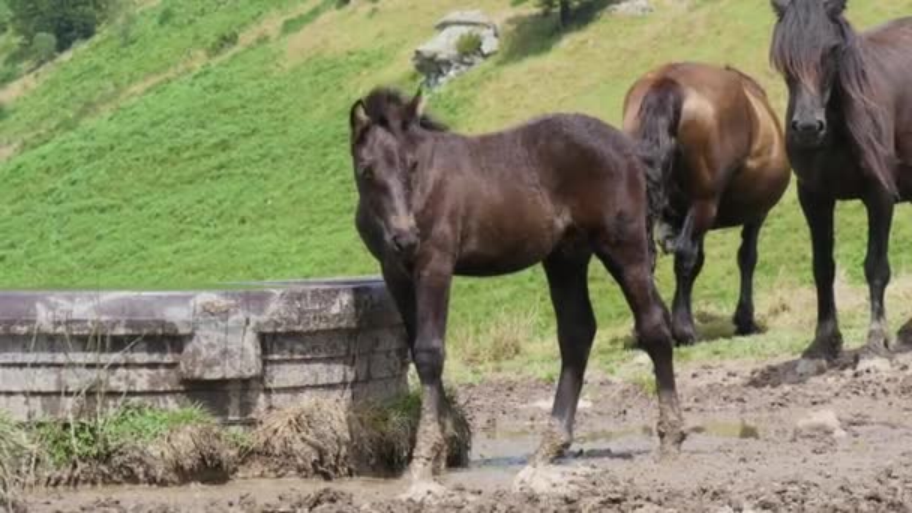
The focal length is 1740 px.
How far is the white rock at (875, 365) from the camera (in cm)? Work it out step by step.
Edge pixels: (855, 366), (890, 363)
Actual size ≈ 26.8 cm
Size in the image = sqrt((890 - 855)^2 + (366 - 363)^2) = 35 px
Distance from the camera = focal length * actual size / size in the image = 1740 * 26.8 / 35 = 1332.3 cm
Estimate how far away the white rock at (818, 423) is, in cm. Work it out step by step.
Edge pixels: (795, 425), (846, 431)
Actual size ≈ 32.5 cm
Size in the image = sqrt((846 - 795)^2 + (431 - 425)^2) = 51 px
Distance from the camera = focal length * actual size / size in the image = 1740 * 32.5 / 51 = 1108.8 cm
